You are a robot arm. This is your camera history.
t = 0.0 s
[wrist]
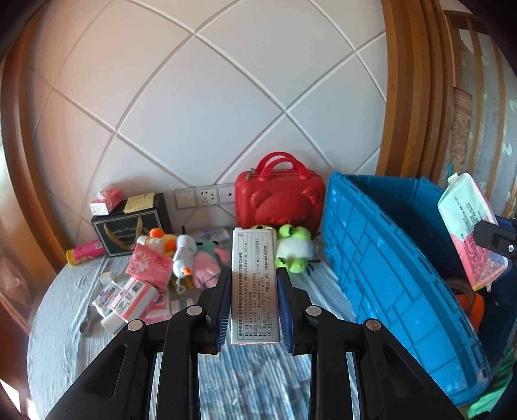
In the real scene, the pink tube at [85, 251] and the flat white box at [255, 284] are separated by 0.823 m, point to point.
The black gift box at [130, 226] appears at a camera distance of 0.582 m.
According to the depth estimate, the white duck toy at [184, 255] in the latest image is 0.477 m from the camera.
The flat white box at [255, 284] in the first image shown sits 0.111 m from the camera.
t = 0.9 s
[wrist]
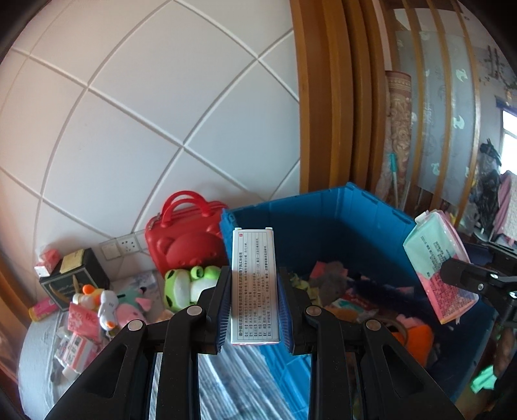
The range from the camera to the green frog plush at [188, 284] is 0.553 m.
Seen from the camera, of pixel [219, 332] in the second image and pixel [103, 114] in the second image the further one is pixel [103, 114] in the second image.
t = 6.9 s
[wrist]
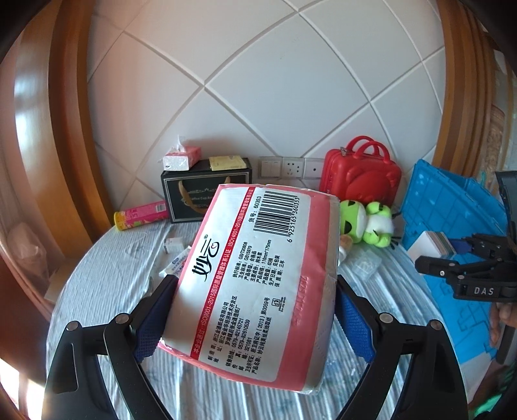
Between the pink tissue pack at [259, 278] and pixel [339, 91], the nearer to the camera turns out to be the pink tissue pack at [259, 278].
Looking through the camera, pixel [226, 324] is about 0.082 m away.
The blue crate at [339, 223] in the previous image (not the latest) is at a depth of 0.613 m.
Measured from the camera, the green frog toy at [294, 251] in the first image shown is 0.571 m away.
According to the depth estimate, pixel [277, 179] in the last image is 0.727 m from the camera.
